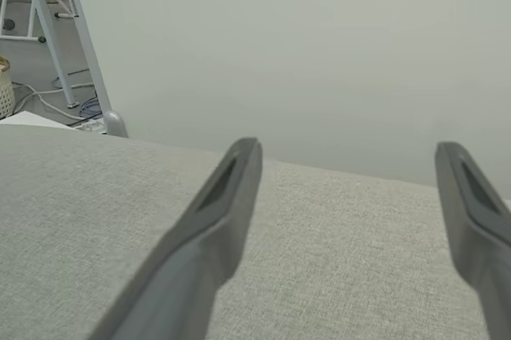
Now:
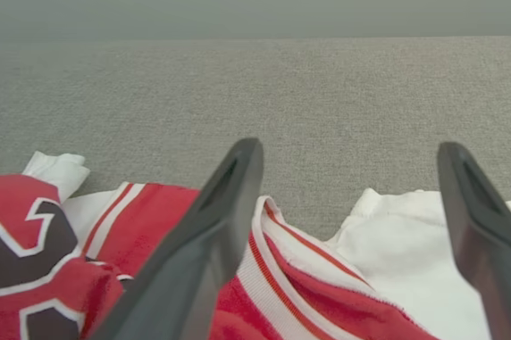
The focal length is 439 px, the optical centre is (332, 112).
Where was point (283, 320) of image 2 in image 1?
out of view
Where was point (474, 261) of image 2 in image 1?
on the gripper
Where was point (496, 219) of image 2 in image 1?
on the gripper
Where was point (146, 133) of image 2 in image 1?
out of view
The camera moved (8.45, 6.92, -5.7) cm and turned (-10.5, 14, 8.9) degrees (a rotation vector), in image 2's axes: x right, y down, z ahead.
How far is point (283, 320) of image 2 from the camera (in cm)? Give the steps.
In image 1: out of view, so can't triangulate
Depth by eye ≈ 18.6 cm
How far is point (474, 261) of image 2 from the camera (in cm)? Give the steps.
In image 1: it moves with the camera, so can't triangulate
Depth by eye ≈ 8.2 cm
